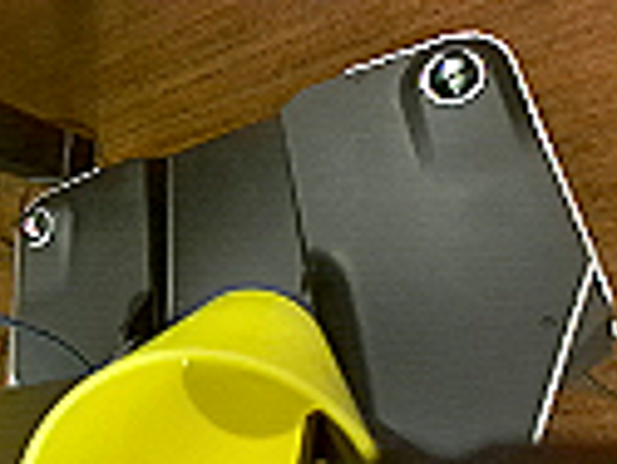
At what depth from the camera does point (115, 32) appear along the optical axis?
0.838 meters

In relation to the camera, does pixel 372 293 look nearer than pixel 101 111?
Yes

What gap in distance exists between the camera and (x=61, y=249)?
0.573m

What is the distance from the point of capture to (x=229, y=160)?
0.572 metres

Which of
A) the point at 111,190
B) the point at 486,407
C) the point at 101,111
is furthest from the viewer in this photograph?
the point at 101,111

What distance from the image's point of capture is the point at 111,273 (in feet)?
1.747

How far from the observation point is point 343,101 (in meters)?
0.487

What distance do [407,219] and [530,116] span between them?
0.142 m

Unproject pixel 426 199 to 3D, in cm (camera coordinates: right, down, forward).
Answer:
(11.0, -3.0, 42.7)

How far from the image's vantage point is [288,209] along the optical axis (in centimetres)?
50.7

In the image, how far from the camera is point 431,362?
0.384m

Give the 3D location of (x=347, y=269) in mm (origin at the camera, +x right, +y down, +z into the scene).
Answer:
(37, 35, 427)

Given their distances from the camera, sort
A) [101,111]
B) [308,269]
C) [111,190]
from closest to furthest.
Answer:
[308,269] → [111,190] → [101,111]

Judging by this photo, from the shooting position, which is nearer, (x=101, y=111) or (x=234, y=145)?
(x=234, y=145)

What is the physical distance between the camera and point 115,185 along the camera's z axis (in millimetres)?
569

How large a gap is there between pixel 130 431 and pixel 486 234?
0.344 m

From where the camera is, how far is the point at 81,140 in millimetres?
885

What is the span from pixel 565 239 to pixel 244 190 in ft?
1.099

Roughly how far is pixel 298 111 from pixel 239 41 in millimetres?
304

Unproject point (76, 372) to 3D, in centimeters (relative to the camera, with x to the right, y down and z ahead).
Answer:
(-27.6, 16.8, 51.0)

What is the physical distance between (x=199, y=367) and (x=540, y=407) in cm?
29.8

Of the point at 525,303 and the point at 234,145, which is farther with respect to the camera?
the point at 234,145

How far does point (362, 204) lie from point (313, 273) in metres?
0.084
